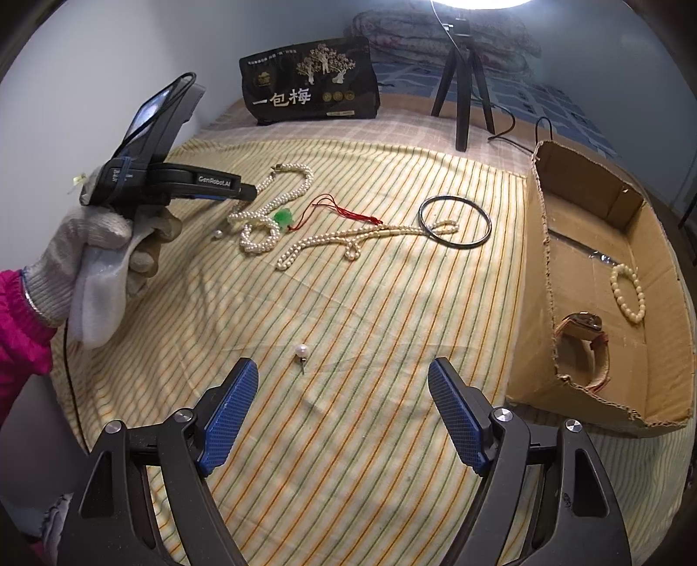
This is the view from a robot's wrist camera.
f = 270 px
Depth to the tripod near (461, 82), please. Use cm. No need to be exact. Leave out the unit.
26
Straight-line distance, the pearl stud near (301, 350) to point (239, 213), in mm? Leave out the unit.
156
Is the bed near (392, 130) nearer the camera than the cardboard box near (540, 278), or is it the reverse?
cardboard box
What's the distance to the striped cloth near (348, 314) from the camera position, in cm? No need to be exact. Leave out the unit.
19
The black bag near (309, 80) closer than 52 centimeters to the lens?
Yes.
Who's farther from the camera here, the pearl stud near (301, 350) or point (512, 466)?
pearl stud near (301, 350)
